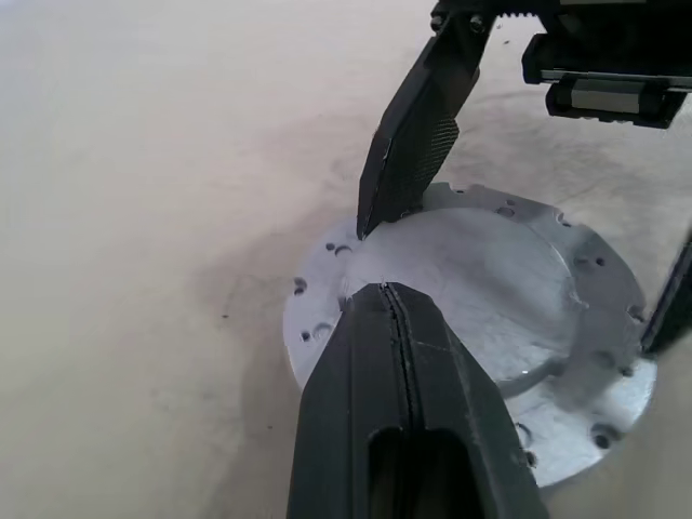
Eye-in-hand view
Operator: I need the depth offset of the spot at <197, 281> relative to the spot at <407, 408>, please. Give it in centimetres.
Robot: Depth difference is 10.4 centimetres.
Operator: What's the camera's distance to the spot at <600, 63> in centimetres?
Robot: 11.6 centimetres, roughly.
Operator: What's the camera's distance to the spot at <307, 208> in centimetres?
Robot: The spot at <307, 208> sits about 18.3 centimetres away.
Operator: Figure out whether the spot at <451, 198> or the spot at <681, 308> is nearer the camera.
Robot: The spot at <681, 308> is in front.
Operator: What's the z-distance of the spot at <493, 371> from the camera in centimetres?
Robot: It's 9.8 centimetres away.
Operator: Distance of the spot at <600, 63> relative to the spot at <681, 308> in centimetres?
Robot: It's about 7.0 centimetres.
